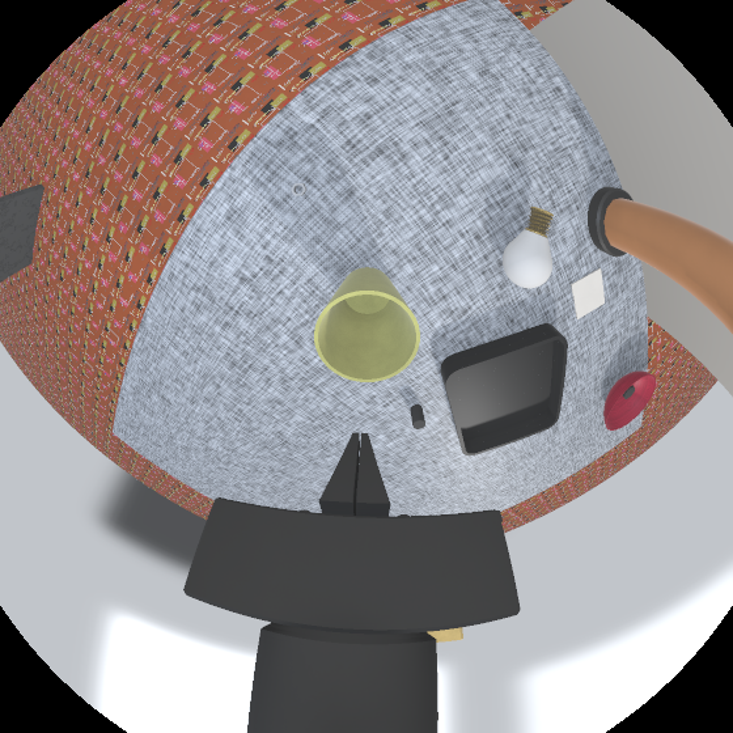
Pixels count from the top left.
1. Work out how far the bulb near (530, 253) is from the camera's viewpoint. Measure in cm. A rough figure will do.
roughly 21 cm
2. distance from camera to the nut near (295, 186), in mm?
roughly 212 mm
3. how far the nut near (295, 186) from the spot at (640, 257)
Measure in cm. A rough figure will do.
roughly 36 cm
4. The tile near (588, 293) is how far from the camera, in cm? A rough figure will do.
roughly 27 cm
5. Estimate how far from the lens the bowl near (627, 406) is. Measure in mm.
roughly 377 mm
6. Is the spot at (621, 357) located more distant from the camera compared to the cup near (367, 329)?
yes
